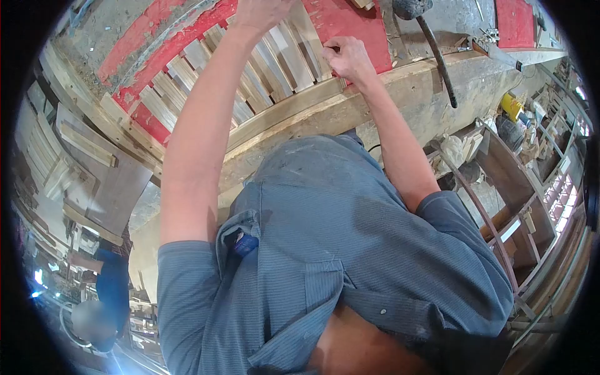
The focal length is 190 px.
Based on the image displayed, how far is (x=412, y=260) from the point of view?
0.154 meters

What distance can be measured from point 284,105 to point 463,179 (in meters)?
1.963

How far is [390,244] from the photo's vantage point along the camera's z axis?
174 mm

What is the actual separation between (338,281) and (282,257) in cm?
6.0

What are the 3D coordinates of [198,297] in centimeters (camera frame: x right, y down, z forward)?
(-10.7, 11.5, 14.4)

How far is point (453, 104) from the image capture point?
41.9cm

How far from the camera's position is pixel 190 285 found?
147 mm

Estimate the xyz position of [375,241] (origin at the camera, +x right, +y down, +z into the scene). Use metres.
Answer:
(0.071, 0.060, 0.179)

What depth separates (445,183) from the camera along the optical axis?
2.431 m

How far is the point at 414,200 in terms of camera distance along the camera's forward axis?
30.2cm

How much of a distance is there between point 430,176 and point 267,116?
368 millimetres

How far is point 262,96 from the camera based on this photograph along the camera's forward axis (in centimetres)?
38.9

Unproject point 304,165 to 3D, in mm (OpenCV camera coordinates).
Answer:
(-1, -23, 268)

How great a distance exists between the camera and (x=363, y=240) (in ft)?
0.598

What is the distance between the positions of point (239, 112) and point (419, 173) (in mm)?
398

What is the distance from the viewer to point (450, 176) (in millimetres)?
2283
